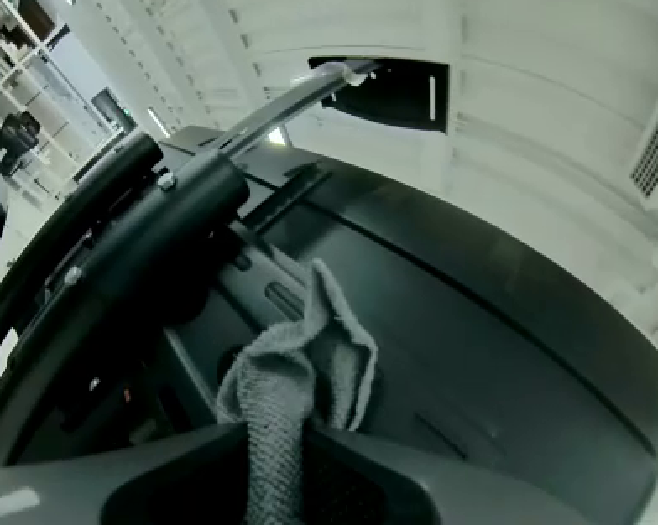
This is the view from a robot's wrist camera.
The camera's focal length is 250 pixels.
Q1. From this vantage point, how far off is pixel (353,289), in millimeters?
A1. 230 millimeters

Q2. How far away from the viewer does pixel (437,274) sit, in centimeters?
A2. 23.8 centimeters

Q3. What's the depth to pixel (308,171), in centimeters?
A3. 30.3 centimeters

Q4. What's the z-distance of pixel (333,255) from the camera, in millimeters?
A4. 260 millimeters

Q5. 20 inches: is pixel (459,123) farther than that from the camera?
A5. yes

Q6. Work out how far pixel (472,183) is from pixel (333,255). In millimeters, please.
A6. 1675 millimeters

